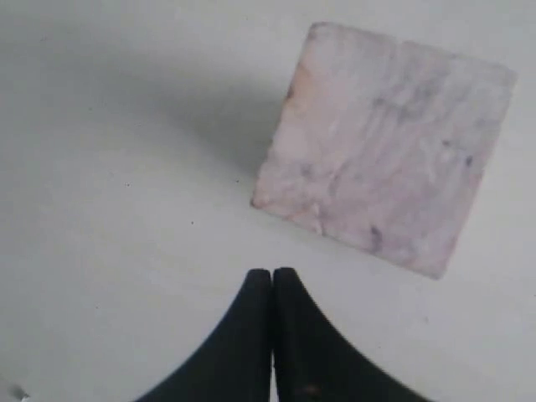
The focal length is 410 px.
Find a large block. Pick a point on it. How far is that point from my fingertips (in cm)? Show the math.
Where the fingertips would meet: pixel (271, 300), depth ≈ 12.0 cm
Large block: pixel (389, 126), depth ≈ 7.6 cm
Ahead = object depth − fingertip depth = 7.6 − 12.0 = -4.4 cm
Right of the fingertips ≈ 2.1 cm
Down from the fingertips ≈ -4.4 cm
Straight-line distance = √(ahead² + right² + down²) = √((-4.4)² + 2.1² + (-4.4)²) = 6.6 cm
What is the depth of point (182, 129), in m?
0.346
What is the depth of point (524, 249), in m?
0.267
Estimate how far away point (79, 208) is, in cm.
37.1
